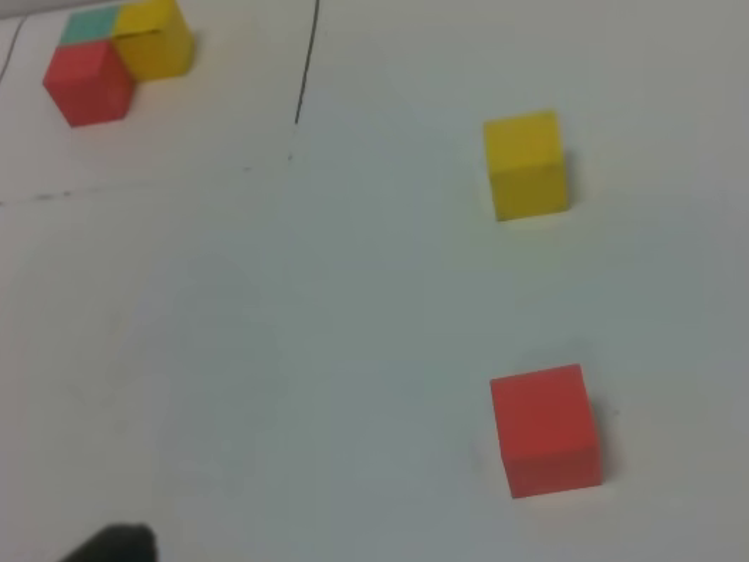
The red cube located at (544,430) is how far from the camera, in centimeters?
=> Approximately 36.5 cm.
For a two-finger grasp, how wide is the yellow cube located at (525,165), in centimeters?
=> Around 3.9 cm, I'd say.
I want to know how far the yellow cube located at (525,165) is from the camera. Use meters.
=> Close to 0.455 m.
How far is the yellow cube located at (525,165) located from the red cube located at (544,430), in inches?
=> Just about 6.2 in.
